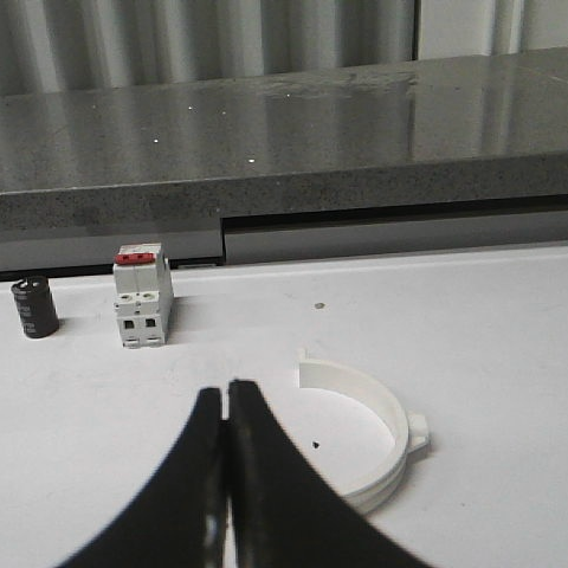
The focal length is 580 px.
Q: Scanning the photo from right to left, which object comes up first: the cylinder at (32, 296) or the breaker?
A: the breaker
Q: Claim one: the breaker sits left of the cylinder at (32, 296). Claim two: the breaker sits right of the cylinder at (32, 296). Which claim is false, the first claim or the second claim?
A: the first claim
